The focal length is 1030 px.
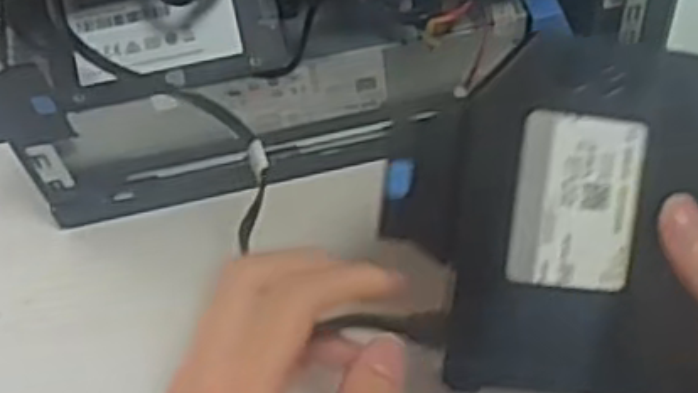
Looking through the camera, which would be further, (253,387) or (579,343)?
(579,343)

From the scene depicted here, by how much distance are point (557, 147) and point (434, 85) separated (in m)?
0.132

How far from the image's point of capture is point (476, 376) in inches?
15.02

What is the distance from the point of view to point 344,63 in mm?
480

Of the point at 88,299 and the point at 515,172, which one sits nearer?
the point at 515,172

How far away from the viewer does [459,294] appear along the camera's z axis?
14.84 inches

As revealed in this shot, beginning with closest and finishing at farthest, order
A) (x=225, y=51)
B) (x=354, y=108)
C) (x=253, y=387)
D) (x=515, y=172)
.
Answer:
(x=253, y=387) → (x=515, y=172) → (x=225, y=51) → (x=354, y=108)

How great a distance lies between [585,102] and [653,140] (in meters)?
0.030

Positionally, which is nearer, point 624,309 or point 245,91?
point 624,309

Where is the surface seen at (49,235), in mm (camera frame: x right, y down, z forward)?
(-148, 19, 518)

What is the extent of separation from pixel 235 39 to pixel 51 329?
0.568 ft

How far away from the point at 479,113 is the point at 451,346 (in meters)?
0.086

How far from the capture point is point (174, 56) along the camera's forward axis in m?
0.446

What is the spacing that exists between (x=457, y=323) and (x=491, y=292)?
1.7 cm

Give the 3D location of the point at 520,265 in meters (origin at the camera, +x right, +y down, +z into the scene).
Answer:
(0.063, 0.026, 0.378)

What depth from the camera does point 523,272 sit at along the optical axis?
37.8cm

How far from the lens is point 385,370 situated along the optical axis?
1.200ft

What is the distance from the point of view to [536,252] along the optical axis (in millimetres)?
378

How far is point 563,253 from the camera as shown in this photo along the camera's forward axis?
0.380 meters

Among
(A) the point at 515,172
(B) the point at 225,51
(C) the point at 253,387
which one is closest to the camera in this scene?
(C) the point at 253,387

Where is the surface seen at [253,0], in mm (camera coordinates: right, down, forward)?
(-41, -85, 450)

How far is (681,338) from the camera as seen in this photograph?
383 mm

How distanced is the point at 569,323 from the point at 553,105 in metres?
0.082
